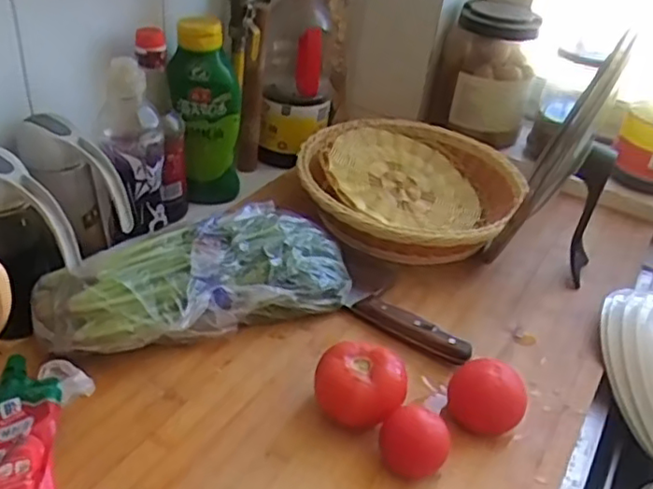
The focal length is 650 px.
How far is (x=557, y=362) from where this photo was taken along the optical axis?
2.170ft

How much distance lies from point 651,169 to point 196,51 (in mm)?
625

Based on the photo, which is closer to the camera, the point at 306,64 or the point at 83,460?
the point at 83,460

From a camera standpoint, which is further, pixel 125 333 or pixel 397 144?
pixel 397 144

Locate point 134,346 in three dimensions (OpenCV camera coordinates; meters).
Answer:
(-0.180, 0.096, 0.604)

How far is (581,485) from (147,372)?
405 millimetres

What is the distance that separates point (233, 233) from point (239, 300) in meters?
0.070

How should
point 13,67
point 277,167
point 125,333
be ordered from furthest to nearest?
point 277,167 > point 13,67 > point 125,333

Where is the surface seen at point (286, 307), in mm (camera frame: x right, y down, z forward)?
(-41, 64, 655)

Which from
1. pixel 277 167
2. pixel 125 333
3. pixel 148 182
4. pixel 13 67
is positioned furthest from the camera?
pixel 277 167

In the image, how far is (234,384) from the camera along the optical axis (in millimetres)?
598

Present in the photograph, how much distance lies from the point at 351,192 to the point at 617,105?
44.2 cm

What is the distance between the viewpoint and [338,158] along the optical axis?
2.770 ft

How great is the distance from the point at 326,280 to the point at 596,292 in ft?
1.102

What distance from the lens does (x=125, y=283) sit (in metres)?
0.589

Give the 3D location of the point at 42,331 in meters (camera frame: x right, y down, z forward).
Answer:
(-0.264, 0.081, 0.595)

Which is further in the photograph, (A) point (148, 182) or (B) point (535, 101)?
(B) point (535, 101)

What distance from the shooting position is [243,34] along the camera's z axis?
80.3 cm

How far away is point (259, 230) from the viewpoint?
2.212ft

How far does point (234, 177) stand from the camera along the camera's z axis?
885 mm

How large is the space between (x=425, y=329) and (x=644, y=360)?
0.245 meters

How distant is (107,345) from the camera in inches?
22.73

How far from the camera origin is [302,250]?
680mm
